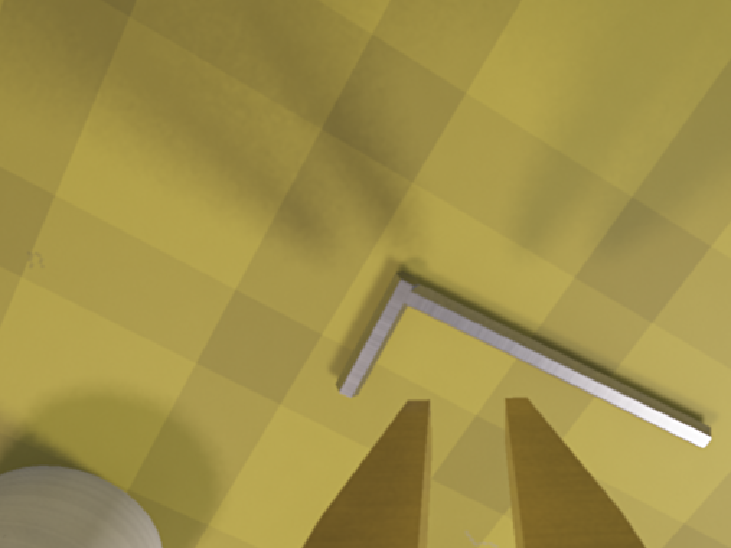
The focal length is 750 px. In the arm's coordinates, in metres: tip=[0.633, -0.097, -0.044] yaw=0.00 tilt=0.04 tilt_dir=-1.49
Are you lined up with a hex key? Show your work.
Hex key: pixel (505, 342)
Spot straight below the gripper: (465, 337)
Error right in the picture ≈ 0.008 m
Error up in the picture ≈ 0.001 m
Picture right, in the arm's axes = (cos(yaw), sin(yaw)) = (cos(0.00), sin(0.00)) = (1.000, 0.000)
Picture up, in the arm's axes = (-sin(yaw), cos(yaw)) = (0.000, 1.000)
Move = error right · picture right + error up · picture up = 0.008 · (1.000, 0.000) + 0.001 · (0.000, 1.000) = (0.008, 0.001) m
Goal = tip + move = (0.633, -0.097) + (0.008, 0.001) = (0.641, -0.096) m
Length of the move = √(0.008² + 0.001²) = 0.008 m
Lined up (within 0.02 m)? 0.008 < 0.02, so yes
